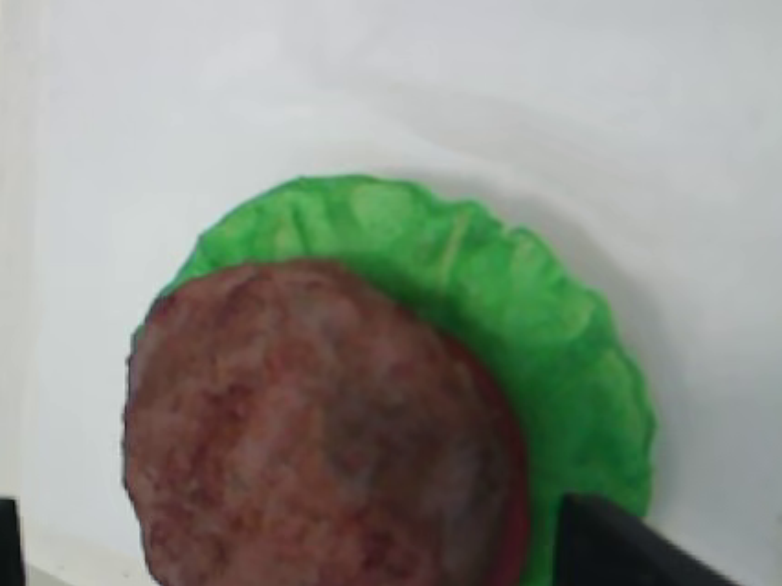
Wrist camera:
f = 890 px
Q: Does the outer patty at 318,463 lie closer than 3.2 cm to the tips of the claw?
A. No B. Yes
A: A
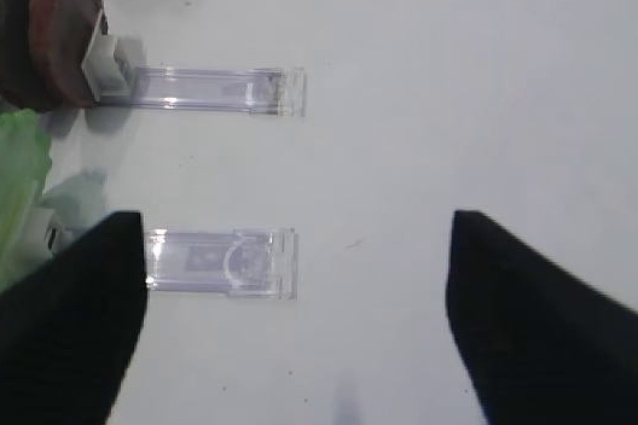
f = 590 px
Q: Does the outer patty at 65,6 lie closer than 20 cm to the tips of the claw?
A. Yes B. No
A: B
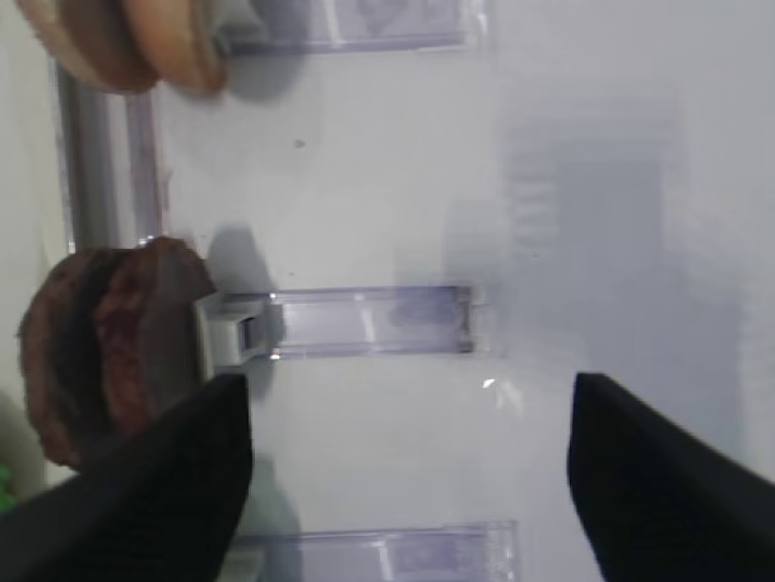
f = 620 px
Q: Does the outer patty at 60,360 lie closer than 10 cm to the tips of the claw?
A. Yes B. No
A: B
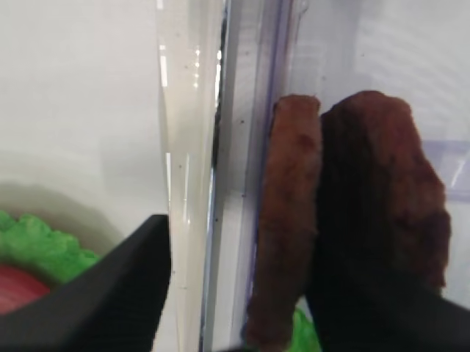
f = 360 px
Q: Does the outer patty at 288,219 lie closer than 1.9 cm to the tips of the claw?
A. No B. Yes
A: A
